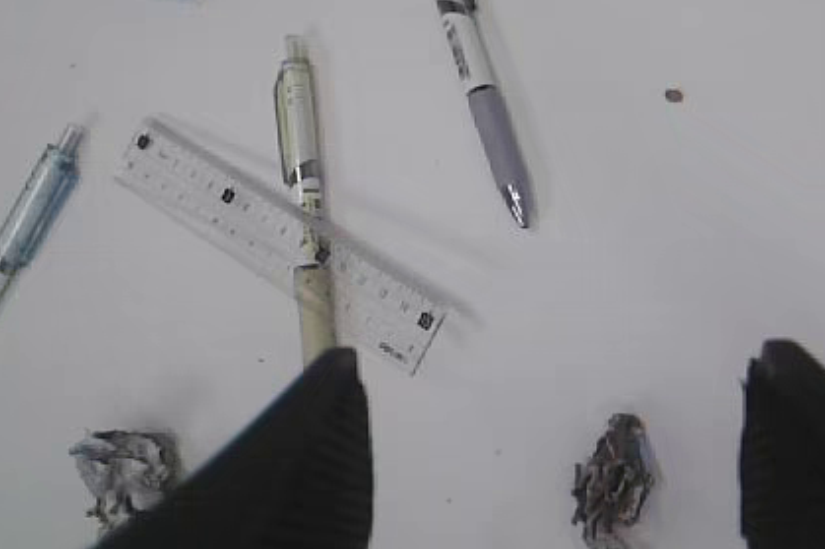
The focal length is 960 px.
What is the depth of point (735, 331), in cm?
33.0
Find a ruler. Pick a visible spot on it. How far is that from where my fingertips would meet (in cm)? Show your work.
Where the fingertips would meet: at (550, 372), depth: about 12.1 cm
Ruler: at (390, 315), depth: about 33.9 cm
Ahead = object depth - fingertip depth = 33.9 - 12.1 = 21.8 cm
Right of the fingertips: about -5.8 cm
Down from the fingertips: about 2.6 cm
Straight-line distance = sqrt(ahead^2 + right^2 + down^2) = sqrt(21.8^2 + (-5.8)^2 + 2.6^2) = 22.7 cm
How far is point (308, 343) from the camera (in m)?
0.351
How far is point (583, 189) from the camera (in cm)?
35.3
